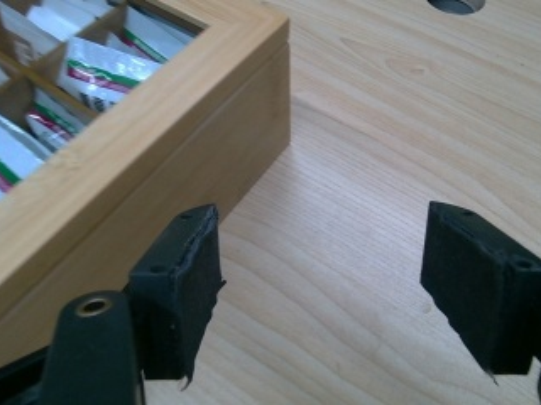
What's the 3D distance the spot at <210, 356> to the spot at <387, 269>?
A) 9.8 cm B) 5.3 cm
A) 9.8 cm
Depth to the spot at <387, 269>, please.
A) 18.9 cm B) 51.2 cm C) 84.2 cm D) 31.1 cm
A) 18.9 cm
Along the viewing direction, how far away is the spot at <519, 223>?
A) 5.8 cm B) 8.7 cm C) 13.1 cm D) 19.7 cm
D) 19.7 cm
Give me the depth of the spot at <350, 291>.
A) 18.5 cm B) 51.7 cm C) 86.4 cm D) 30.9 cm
A) 18.5 cm
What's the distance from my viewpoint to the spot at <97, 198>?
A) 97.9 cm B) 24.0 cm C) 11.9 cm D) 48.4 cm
C) 11.9 cm
